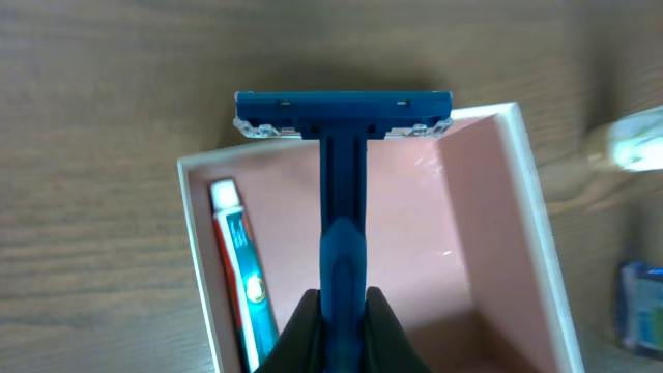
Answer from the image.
**Question:** Relative to the spot at <64, 16>, how far back does the spot at <593, 32> sit?
[A] 102 millimeters [B] 158 millimeters [C] 66 millimeters
**Answer:** A

**Question:** Find the distance between the spot at <19, 263> and the camera.
[A] 355 millimeters [B] 218 millimeters
**Answer:** B

**Question:** How far from the camera would you say the spot at <270, 282> is?
[A] 249 millimeters [B] 518 millimeters [C] 1079 millimeters [D] 2245 millimeters
**Answer:** A

**Question:** what depth is the spot at <610, 291> at
[A] 443 millimeters [B] 626 millimeters [C] 221 millimeters [D] 313 millimeters
**Answer:** D

**Question:** What's the camera's distance to the spot at <238, 242>?
[A] 225 millimeters [B] 141 millimeters
**Answer:** A

**Question:** Could you estimate how far the spot at <118, 345> is from the camera?
[A] 139 millimeters [B] 224 millimeters
**Answer:** B

**Question:** Could you work out the distance between the spot at <238, 242> and the spot at <64, 16>?
[A] 450 millimeters [B] 206 millimeters
**Answer:** B

